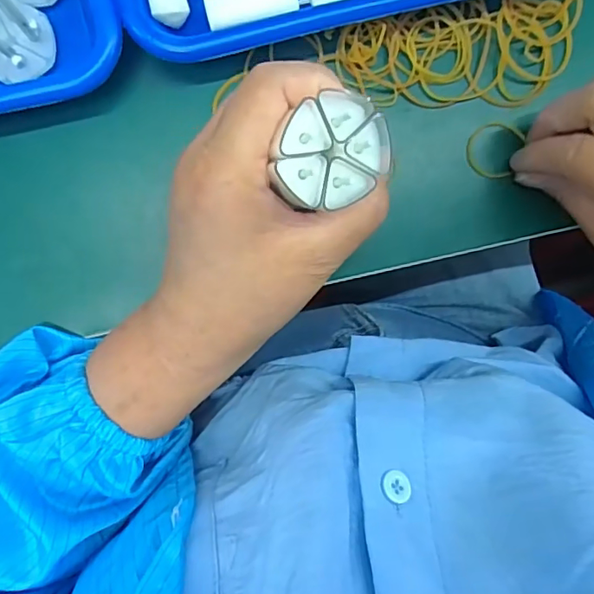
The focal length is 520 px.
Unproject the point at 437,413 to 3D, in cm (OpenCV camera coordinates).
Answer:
(6.2, 5.1, 22.9)

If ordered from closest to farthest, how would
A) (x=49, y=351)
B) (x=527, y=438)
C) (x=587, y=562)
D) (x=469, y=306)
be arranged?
(x=587, y=562), (x=527, y=438), (x=49, y=351), (x=469, y=306)

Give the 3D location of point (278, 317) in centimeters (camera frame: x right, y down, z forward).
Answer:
(-0.7, 0.8, 20.9)

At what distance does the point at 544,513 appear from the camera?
0.20 meters

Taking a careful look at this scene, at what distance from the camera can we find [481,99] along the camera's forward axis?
0.28 m

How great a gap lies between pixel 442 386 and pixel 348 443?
57 millimetres

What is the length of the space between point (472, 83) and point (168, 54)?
162 mm

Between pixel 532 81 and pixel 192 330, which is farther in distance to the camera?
pixel 532 81

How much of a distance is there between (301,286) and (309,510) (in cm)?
8.1

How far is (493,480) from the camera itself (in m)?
0.21

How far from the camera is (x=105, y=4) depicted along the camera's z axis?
24.1 centimetres

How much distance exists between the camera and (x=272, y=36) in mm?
255

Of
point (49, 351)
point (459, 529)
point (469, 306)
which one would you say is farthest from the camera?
point (469, 306)

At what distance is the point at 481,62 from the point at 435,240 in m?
0.10

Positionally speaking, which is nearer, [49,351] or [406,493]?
[406,493]

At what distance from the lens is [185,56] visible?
0.25 meters

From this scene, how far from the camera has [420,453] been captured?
216 mm

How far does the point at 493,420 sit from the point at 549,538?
5.3cm

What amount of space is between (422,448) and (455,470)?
0.051ft

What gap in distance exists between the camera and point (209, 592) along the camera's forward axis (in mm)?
179

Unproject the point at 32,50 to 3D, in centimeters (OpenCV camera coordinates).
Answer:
(-13.1, -12.2, 25.3)

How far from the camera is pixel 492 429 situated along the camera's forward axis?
0.23 metres

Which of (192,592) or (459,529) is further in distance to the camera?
(459,529)
